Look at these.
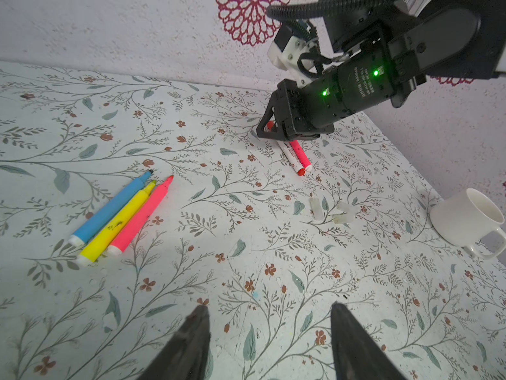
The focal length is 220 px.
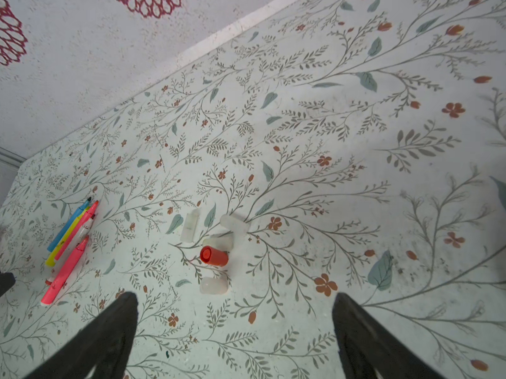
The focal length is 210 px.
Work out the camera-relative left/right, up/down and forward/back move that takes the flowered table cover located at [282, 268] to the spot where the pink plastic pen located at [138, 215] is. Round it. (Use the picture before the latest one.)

7 inches left, 3 inches up, 1 inch back.

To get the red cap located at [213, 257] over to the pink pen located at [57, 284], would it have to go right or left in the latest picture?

Left.

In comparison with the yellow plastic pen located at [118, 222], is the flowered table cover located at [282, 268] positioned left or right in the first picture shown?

Right.

